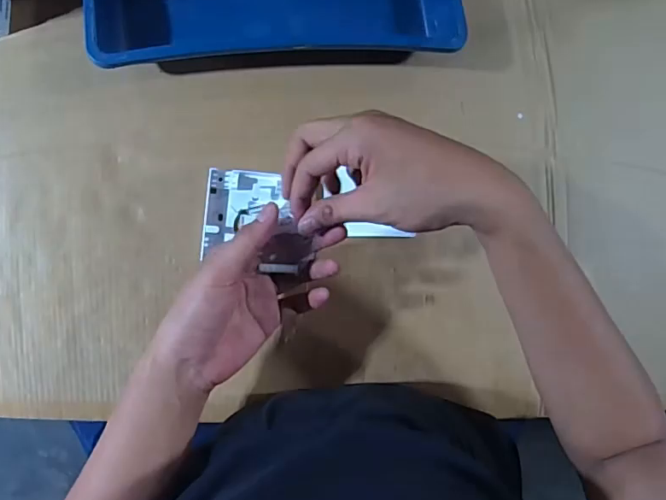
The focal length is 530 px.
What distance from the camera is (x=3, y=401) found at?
0.44 metres

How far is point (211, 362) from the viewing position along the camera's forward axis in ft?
1.23

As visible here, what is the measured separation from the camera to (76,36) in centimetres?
46.0

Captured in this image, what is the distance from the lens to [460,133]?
514mm

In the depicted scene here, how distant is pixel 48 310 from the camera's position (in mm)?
449

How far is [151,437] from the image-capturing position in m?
0.35

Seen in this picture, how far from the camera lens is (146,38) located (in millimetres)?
459

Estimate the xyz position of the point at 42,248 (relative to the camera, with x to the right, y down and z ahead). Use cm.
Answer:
(-27.3, -1.0, 44.9)

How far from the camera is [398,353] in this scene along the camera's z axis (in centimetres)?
49.6

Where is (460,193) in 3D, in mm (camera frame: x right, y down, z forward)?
(81, -37, 326)

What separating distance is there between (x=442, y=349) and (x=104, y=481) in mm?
331

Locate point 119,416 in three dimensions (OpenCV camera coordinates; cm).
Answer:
(-15.9, 12.3, 35.7)

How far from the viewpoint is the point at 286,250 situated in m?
0.40
